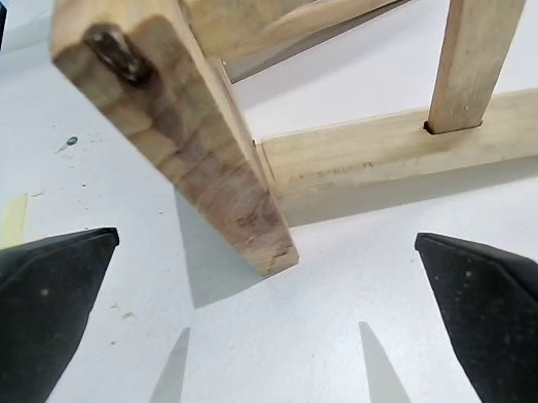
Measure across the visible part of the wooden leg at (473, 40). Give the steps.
Real span ~ 2.7 cm
Edge pixels: (444, 35), (508, 47)
Span in pixels = sqrt((508 - 444)**2 + (47 - 35)**2) = 65 px
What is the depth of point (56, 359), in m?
0.072
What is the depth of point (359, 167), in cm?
15.9
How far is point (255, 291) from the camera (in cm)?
16.3
